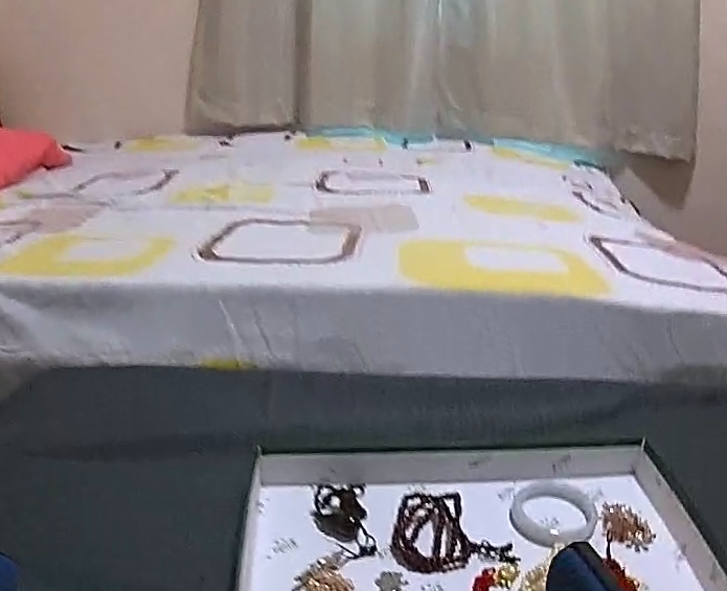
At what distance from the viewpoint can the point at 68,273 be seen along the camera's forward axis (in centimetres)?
76.2

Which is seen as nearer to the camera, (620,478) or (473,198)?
(620,478)

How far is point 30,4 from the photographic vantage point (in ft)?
6.270

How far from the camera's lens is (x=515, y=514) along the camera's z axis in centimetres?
44.7

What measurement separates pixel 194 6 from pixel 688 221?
1831 mm

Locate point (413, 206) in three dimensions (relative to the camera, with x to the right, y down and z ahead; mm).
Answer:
(88, -155, 1116)

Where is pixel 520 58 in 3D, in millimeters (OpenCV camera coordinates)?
(495, -738, 1869)

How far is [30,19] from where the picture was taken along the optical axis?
1930 mm

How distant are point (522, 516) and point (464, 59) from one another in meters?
1.722

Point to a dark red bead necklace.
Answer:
[431, 529]

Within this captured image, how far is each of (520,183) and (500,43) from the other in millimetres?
674

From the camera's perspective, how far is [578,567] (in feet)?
0.326

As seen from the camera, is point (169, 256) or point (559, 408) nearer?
point (559, 408)

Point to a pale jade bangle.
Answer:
(553,510)

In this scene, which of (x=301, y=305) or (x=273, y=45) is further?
(x=273, y=45)

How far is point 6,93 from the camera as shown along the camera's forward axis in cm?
202.1

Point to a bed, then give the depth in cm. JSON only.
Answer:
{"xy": [243, 263], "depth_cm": 80.6}

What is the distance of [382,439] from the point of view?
0.570 meters

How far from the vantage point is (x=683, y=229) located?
6.887 feet

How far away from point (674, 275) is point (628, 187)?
1.362 meters
